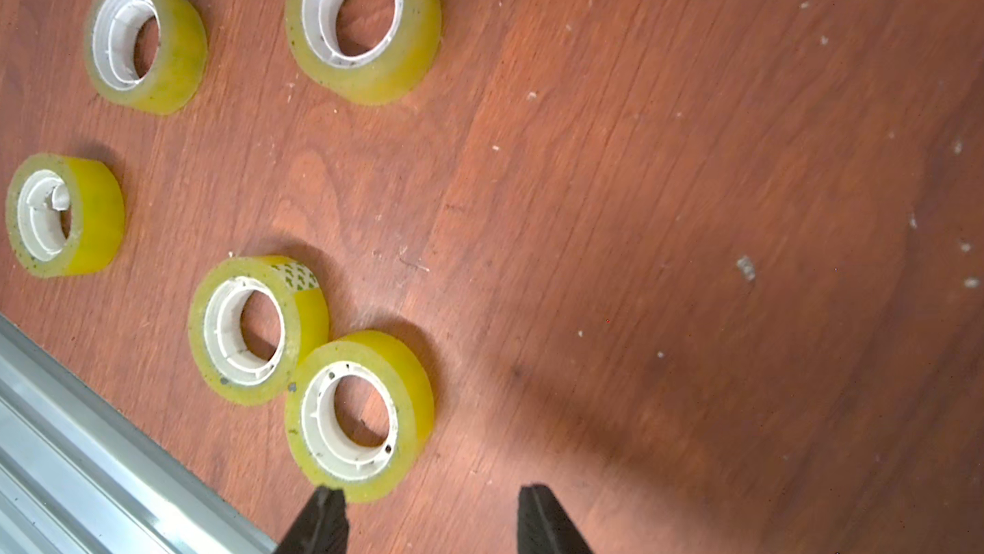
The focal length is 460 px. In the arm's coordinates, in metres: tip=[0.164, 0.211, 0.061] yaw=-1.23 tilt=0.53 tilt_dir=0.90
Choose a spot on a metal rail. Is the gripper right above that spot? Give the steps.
Metal rail: at (34, 419)
Where the gripper would land: (493, 423)
Gap right in the image ≈ -0.224 m
Gap up in the image ≈ -0.027 m
Image right, in the arm's axes = (cos(yaw), sin(yaw)) = (cos(-1.23), sin(-1.23)) = (0.334, -0.942)
Image up, in the arm's axes = (-sin(yaw), cos(yaw)) = (0.942, 0.334)
Move = gap right × image right + gap up × image up = -0.224 × (0.334, -0.942) + (-0.027) × (0.942, 0.334) = (-0.100, 0.202) m
Goal = tip + move = (0.164, 0.211) + (-0.100, 0.202) = (0.064, 0.413) m
Distance to move = √((-0.100)² + 0.202²) = 0.225 m
Lined up (within 0.02 m)? 0.225 ≥ 0.02, so no
